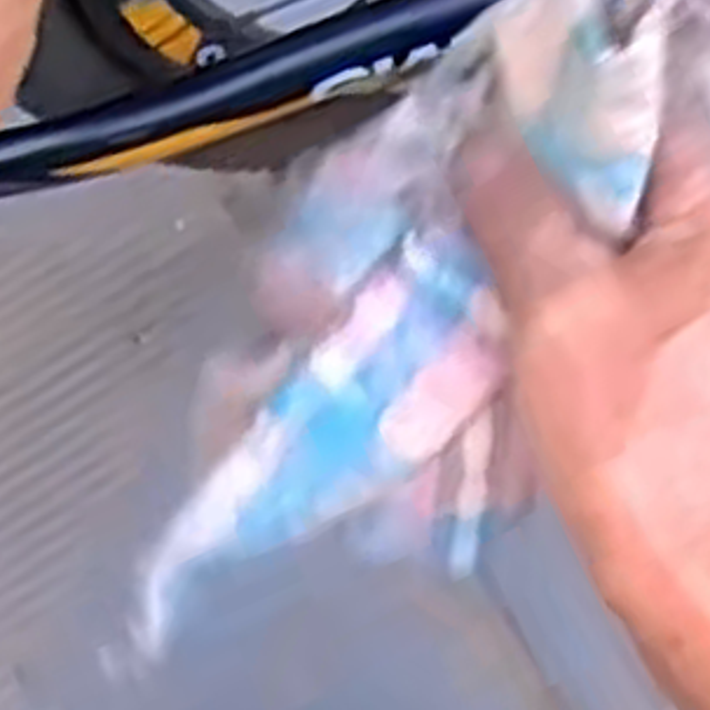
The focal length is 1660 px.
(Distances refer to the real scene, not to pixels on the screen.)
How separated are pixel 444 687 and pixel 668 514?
35.9cm

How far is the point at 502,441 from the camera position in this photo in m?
0.392

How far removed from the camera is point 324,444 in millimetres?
388

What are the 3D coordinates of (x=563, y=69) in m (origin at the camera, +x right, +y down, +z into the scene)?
(0.044, -0.061, 0.348)

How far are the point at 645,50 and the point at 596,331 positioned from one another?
0.061 m

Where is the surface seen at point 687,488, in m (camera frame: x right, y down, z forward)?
(0.069, 0.028, 0.345)

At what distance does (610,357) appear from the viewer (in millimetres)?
354

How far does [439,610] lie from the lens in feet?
2.262

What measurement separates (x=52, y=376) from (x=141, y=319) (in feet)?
0.145

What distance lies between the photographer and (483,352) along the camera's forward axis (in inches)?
15.17

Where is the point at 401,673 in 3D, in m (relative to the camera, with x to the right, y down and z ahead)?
(0.020, 0.131, 0.691)

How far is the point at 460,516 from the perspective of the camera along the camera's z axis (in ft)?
1.297

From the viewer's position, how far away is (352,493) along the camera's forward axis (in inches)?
15.39

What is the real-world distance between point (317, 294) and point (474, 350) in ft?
0.129

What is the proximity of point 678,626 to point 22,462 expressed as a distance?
1.346 ft

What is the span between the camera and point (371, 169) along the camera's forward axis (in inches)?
15.62

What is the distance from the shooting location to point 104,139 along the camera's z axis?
1.436 ft
